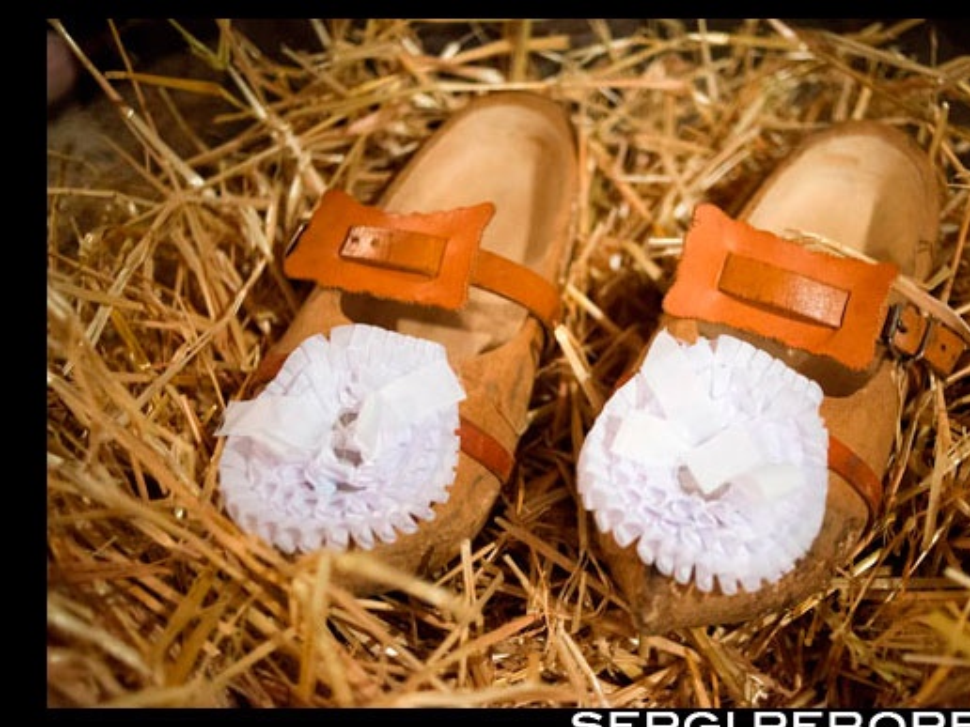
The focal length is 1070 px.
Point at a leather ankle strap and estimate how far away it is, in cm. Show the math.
Location: (801, 295)
Edge pixels: (681, 258), (963, 348)
Apparent size = √((963 − 681)² + (348 − 258)²) = 296 px
True size ≈ 12.0 cm
Distance = focal length × true size ÷ apparent size = 1070 × 12.0 ÷ 296 = 43.4 cm
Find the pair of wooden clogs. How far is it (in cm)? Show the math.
Location: (730, 280)
Edge pixels: (290, 275), (961, 348)
Apparent size = √((961 − 290)² + (348 − 275)²) = 675 px
True size ≈ 28.2 cm
Distance = focal length × true size ÷ apparent size = 1070 × 28.2 ÷ 675 = 44.7 cm
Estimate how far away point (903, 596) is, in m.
0.427
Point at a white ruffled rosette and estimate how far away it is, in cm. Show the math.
Location: (709, 464)
Edge pixels: (655, 339), (766, 581)
Apparent size = √((766 − 655)² + (581 − 339)²) = 266 px
True size ≈ 9.6 cm
Distance = focal length × true size ÷ apparent size = 1070 × 9.6 ÷ 266 = 38.6 cm
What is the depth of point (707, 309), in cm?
43.7
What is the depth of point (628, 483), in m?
0.382
